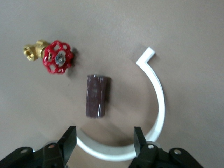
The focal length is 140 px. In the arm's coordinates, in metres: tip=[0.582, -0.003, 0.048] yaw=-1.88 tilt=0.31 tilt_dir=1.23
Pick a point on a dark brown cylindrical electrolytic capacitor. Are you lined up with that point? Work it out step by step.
Dark brown cylindrical electrolytic capacitor: at (96, 96)
Going straight down, the gripper lands at: (117, 122)
Error right in the image ≈ -0.024 m
Error up in the image ≈ 0.044 m
Image right, in the arm's axes = (cos(yaw), sin(yaw)) = (cos(-1.88), sin(-1.88)) = (-0.304, -0.953)
Image up, in the arm's axes = (-sin(yaw), cos(yaw)) = (0.953, -0.304)
Move = error right × image right + error up × image up = -0.024 × (-0.304, -0.953) + 0.044 × (0.953, -0.304) = (0.049, 0.009) m
New position = tip + move = (0.582, -0.003) + (0.049, 0.009) = (0.631, 0.006) m
Length of the move = √(0.049² + 0.009²) = 0.050 m
Lined up (within 0.02 m)? 0.050 ≥ 0.02, so no
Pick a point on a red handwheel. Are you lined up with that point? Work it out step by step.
Red handwheel: at (57, 57)
Going straight down, the gripper lands at: (117, 122)
Error right in the image ≈ -0.072 m
Error up in the image ≈ 0.101 m
Image right, in the arm's axes = (cos(yaw), sin(yaw)) = (cos(-1.88), sin(-1.88)) = (-0.304, -0.953)
Image up, in the arm's axes = (-sin(yaw), cos(yaw)) = (0.953, -0.304)
Move = error right × image right + error up × image up = -0.072 × (-0.304, -0.953) + 0.101 × (0.953, -0.304) = (0.118, 0.038) m
New position = tip + move = (0.582, -0.003) + (0.118, 0.038) = (0.700, 0.035) m
Length of the move = √(0.118² + 0.038²) = 0.124 m
Lined up (within 0.02 m)? 0.124 ≥ 0.02, so no
